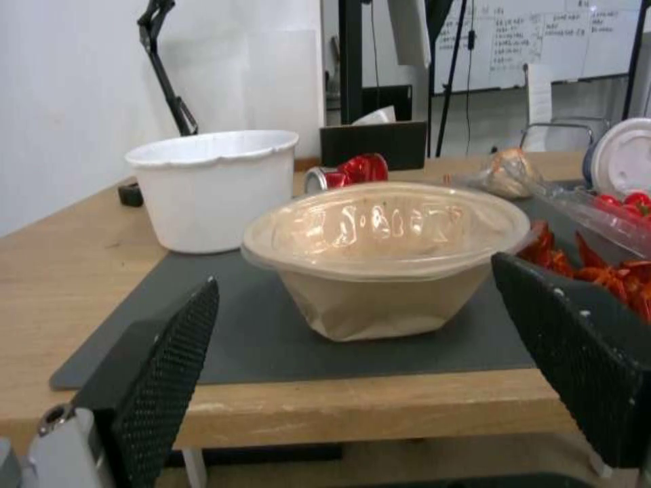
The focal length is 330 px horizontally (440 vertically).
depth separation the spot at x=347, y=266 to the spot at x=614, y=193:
24.7 cm.
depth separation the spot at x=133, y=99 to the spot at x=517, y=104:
191.3 cm.
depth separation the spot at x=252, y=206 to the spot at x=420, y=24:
79.7 cm.
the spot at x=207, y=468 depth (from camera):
110.3 cm.
